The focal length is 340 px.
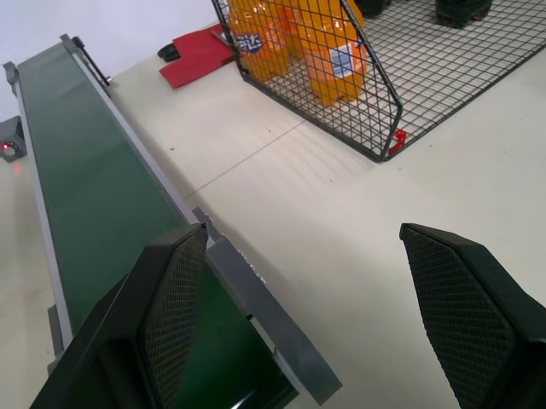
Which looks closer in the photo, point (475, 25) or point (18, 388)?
point (18, 388)

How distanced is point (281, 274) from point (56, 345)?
13.6 centimetres

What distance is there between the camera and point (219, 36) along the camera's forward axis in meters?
0.538

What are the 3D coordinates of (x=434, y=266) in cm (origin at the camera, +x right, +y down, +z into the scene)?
(4.2, 1.6, 8.6)

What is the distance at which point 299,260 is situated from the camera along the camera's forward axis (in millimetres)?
242

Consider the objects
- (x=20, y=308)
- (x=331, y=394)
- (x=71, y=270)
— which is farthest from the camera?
(x=20, y=308)

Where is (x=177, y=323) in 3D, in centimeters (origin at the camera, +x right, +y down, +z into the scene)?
(-2.1, 2.6, 7.5)

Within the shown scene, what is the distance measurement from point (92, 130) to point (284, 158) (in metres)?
0.176

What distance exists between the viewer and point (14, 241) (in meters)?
0.354

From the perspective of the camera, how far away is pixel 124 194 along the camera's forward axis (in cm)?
22.4

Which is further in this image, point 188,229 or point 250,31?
point 250,31

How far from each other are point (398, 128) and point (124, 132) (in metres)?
0.236

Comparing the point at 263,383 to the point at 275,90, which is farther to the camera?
the point at 275,90

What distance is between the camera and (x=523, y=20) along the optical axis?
0.347 meters

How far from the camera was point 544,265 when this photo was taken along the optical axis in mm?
190

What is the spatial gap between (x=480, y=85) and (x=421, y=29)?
13.8 cm

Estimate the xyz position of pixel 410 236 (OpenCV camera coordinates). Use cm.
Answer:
(4.2, 0.9, 10.2)

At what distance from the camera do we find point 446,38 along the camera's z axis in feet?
1.207

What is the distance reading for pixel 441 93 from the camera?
31.1 cm

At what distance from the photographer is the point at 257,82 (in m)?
0.411

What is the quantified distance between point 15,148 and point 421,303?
0.557 m

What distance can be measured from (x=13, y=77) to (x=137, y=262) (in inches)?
22.89

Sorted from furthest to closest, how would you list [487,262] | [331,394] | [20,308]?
[20,308] > [331,394] > [487,262]
